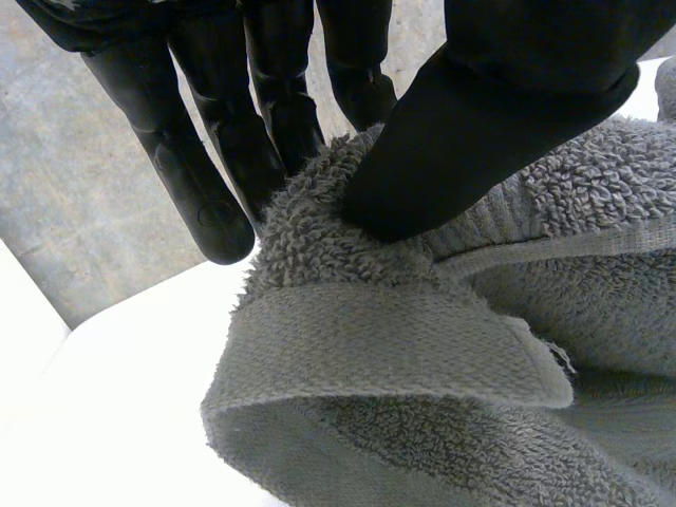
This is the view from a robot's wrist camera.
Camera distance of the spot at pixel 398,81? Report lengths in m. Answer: 0.748m
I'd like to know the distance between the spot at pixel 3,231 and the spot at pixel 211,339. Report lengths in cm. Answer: 42.9cm
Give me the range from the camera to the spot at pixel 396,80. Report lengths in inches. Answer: 29.4in
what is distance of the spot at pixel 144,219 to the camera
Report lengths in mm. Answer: 682mm
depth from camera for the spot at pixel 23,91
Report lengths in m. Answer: 0.588m
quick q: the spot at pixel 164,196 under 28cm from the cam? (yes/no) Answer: No
